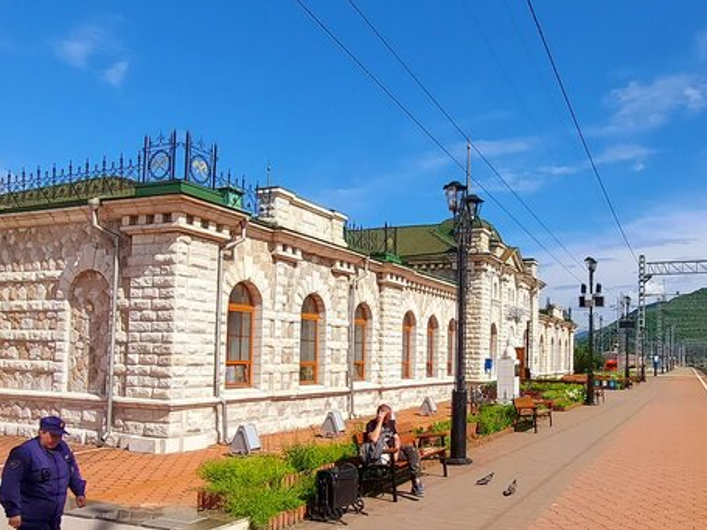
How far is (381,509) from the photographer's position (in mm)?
8562

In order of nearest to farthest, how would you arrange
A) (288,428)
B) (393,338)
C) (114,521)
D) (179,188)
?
(114,521) → (179,188) → (288,428) → (393,338)

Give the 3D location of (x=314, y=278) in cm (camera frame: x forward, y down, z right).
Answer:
(1733, 34, -83)

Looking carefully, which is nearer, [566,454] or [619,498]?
[619,498]

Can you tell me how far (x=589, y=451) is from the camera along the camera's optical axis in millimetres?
13684

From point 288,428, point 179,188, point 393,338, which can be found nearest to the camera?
point 179,188

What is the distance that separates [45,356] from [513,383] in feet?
46.6

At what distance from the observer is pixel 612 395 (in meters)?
35.7

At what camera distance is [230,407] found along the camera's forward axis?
559 inches

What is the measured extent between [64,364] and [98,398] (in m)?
1.07

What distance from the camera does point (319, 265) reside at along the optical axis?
1759cm

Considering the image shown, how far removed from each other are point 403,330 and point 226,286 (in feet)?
30.6

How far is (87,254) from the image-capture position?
14064mm

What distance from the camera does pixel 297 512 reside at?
25.7 ft

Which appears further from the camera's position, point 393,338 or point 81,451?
point 393,338

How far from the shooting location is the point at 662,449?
46.0ft

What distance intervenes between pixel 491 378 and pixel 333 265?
13065 millimetres

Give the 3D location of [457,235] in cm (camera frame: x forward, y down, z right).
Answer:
(1307, -51, 186)

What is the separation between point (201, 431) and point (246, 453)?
118 cm

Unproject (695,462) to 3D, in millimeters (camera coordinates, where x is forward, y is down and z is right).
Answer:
(12311, 3428, 5946)

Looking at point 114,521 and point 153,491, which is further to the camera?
point 153,491

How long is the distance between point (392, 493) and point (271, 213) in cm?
836

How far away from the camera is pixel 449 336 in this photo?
86.0ft
